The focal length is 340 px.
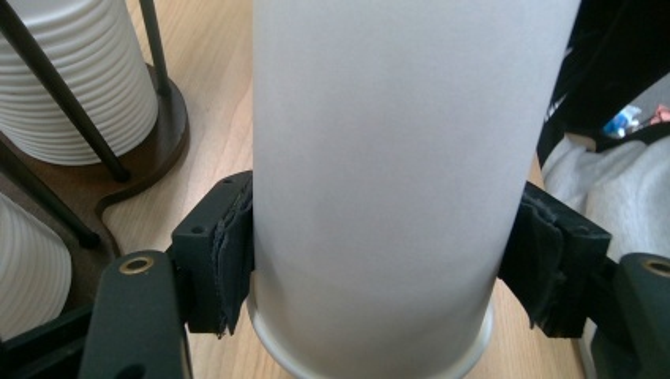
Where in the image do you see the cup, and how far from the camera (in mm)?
(380, 158), 57 mm

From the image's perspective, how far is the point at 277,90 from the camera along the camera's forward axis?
0.204 ft

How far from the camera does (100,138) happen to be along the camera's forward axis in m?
0.16

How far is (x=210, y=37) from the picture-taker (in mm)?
265

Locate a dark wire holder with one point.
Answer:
(149,142)

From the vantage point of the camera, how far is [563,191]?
0.903ft

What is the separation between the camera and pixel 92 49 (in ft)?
0.46

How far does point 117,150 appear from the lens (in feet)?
0.61

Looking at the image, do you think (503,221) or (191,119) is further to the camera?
(191,119)

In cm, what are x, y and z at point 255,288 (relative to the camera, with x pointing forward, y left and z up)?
(8.9, 2.1, -2.6)

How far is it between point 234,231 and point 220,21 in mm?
257

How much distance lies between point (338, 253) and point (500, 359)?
181 millimetres

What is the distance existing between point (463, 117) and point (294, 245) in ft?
0.13

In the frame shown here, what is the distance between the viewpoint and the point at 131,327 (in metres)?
0.05

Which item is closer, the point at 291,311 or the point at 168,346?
the point at 168,346

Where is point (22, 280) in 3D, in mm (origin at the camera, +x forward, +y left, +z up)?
(124, 114, -33)

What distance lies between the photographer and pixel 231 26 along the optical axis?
27.6 centimetres

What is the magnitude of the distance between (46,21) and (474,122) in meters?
0.15

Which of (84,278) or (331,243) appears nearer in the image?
(331,243)
